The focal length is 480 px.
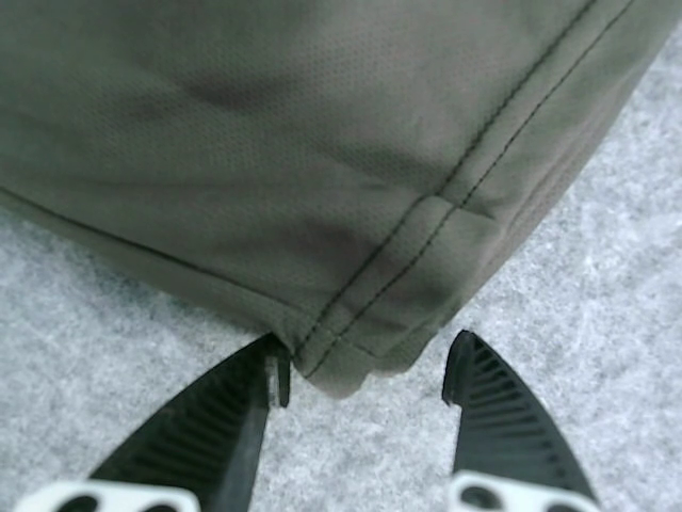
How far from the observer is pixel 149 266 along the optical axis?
0.379 ft

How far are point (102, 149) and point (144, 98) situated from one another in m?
0.015

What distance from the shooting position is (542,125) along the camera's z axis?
0.111 metres

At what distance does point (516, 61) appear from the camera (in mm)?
112

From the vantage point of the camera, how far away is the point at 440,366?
130 mm

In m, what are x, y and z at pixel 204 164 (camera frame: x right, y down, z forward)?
(-0.029, -0.020, 0.111)

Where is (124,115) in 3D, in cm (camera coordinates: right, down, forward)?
(-4.6, -3.0, 10.7)

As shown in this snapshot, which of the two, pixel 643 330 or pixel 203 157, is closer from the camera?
pixel 203 157

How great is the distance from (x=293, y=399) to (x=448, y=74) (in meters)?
0.090

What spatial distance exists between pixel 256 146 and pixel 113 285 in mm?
54

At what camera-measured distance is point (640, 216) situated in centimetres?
12.8

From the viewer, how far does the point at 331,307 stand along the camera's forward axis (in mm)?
117

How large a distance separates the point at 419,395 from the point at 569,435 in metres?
0.045

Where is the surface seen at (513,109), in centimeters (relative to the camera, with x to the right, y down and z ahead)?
(4.2, -3.3, 11.3)

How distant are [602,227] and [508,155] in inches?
1.47

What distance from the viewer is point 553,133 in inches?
4.36

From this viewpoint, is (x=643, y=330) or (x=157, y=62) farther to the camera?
(x=643, y=330)

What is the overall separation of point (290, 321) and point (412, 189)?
4.3 centimetres

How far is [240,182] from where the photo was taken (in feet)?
0.364

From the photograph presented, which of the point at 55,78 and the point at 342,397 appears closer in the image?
the point at 55,78

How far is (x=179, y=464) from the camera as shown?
80 millimetres
